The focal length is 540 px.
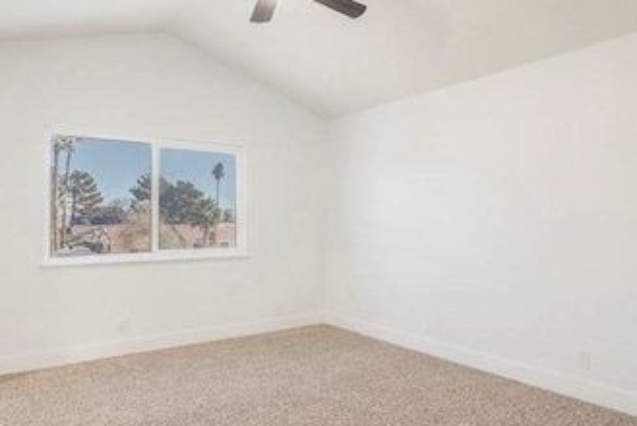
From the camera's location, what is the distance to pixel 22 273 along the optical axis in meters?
4.70

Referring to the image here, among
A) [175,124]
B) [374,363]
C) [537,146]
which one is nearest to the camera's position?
[537,146]

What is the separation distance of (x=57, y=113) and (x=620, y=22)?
4.30 metres

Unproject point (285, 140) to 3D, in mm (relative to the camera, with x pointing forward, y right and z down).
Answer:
(5950, -308, -769)

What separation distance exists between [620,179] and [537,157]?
0.66m

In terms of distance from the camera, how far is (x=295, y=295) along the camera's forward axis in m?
5.97

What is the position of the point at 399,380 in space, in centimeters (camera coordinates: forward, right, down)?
(391, 61, 123)

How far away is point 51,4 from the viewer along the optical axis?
397 cm

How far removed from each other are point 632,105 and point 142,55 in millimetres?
4107

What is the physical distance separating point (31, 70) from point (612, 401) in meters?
4.95

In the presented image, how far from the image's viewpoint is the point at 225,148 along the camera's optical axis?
18.5ft

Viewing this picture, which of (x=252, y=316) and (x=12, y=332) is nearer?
(x=12, y=332)

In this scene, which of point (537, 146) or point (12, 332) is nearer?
point (537, 146)

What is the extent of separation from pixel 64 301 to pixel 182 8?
2.59 m

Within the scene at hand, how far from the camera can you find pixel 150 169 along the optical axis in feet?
17.5

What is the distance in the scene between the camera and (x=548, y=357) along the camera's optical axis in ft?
11.7

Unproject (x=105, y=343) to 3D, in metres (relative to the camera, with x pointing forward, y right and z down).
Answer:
(4.98, -1.78, 1.13)

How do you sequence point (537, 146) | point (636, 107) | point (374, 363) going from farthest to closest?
1. point (374, 363)
2. point (537, 146)
3. point (636, 107)

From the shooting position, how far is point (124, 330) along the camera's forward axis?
5087mm

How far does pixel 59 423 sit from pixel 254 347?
1.91 m

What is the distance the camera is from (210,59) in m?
5.51

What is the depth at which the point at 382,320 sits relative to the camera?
208 inches

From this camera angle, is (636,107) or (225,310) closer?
(636,107)
